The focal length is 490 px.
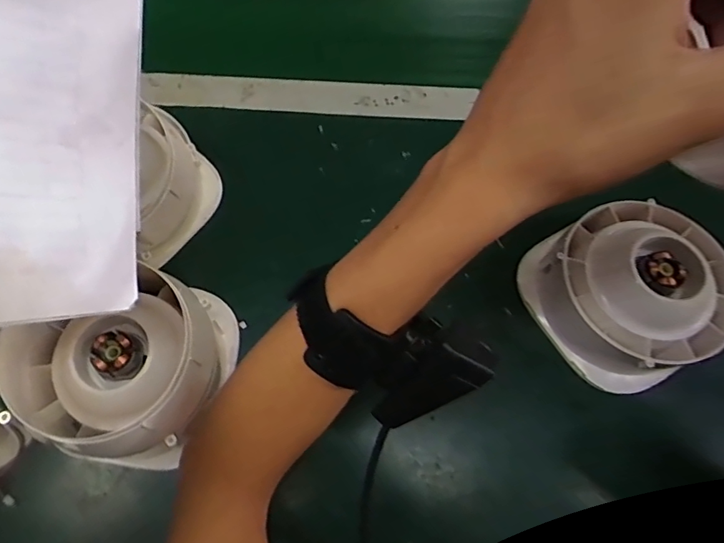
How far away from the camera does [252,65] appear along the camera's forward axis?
95.0 cm

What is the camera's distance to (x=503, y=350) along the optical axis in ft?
1.406

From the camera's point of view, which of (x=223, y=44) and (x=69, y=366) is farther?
(x=223, y=44)

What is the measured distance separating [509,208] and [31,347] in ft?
1.039

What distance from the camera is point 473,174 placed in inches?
7.47

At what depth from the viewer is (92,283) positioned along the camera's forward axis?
0.227 m

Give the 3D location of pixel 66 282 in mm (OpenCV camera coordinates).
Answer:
(-138, 5, 218)

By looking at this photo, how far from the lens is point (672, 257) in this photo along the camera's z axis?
375 mm

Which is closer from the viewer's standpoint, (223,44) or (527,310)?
(527,310)

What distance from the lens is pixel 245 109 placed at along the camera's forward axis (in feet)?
1.521

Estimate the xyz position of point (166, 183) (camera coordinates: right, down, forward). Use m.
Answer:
(-0.140, -0.063, 0.340)

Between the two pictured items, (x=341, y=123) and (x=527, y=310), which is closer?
(x=527, y=310)

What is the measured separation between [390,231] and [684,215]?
11.88 inches

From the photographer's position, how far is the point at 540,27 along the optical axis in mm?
170

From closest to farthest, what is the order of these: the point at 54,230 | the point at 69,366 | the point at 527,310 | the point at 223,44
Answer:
the point at 54,230
the point at 69,366
the point at 527,310
the point at 223,44

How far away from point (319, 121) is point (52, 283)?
0.314 meters

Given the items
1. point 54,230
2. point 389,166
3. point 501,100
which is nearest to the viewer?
point 501,100

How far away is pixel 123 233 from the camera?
0.779ft

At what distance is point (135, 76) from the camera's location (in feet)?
0.755

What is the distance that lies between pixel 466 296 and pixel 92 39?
13.08 inches

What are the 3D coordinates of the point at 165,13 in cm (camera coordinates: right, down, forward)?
(-37.5, -49.1, 90.4)

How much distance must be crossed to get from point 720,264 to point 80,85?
1.437ft

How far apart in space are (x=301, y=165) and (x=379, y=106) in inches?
3.94
